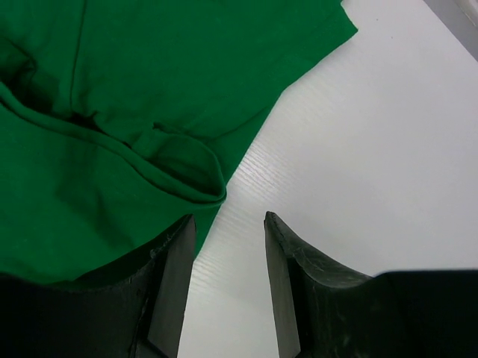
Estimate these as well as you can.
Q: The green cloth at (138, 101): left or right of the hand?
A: Left.
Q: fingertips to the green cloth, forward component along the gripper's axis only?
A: ~7.8 centimeters.
